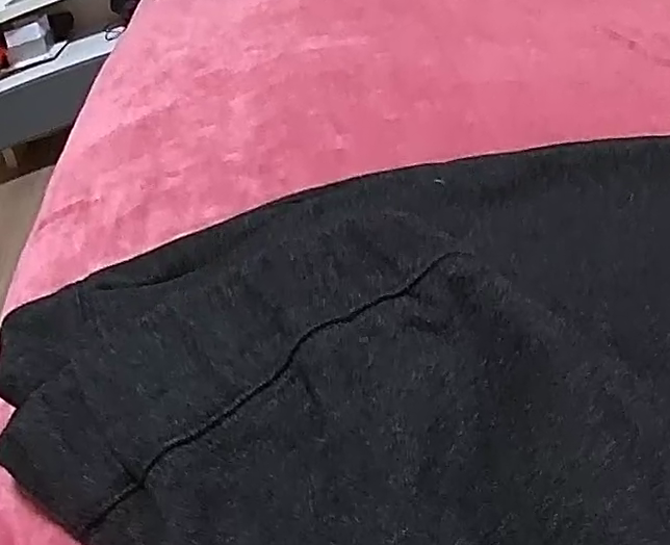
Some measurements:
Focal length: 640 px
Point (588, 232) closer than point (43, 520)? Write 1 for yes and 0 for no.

0

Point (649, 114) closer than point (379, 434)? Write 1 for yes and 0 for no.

0

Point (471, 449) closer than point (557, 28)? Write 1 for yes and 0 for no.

1

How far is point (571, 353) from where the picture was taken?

9 inches

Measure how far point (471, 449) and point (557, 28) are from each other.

20 inches

